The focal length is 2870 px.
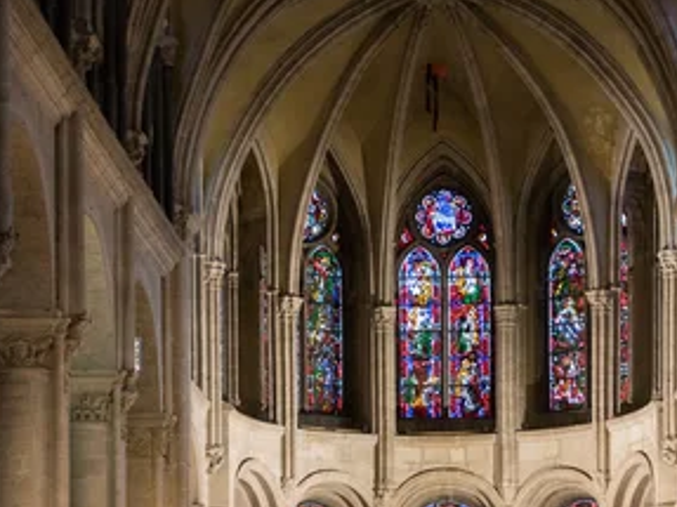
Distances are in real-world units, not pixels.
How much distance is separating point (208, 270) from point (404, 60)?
628cm

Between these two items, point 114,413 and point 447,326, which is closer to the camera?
point 114,413

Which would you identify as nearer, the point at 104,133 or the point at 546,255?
the point at 104,133

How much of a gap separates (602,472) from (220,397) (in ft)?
25.9

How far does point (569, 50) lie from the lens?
49.7 metres

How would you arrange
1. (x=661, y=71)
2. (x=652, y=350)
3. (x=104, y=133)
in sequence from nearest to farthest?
(x=104, y=133)
(x=661, y=71)
(x=652, y=350)

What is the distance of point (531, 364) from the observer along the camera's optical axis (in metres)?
56.6

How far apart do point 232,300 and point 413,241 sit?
17.6ft

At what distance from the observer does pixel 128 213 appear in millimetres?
40124

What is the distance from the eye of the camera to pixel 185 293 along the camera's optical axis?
45.7m

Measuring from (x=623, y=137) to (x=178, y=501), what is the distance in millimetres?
12885

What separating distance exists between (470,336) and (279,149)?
6.00 meters

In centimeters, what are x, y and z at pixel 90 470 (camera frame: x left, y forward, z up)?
(335, 3884, -293)

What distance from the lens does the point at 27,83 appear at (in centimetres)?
3284

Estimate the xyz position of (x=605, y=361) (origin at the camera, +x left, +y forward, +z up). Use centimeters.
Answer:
(-505, 5422, -206)

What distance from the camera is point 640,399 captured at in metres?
53.1

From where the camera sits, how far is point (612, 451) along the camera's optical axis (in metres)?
53.9

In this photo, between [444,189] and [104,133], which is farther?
[444,189]

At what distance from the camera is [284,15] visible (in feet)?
163

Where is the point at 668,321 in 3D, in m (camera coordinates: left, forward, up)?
(-5.67, 49.12, -1.17)

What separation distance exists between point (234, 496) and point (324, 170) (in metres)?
7.18

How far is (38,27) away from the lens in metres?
32.4

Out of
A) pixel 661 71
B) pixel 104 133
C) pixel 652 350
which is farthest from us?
pixel 652 350
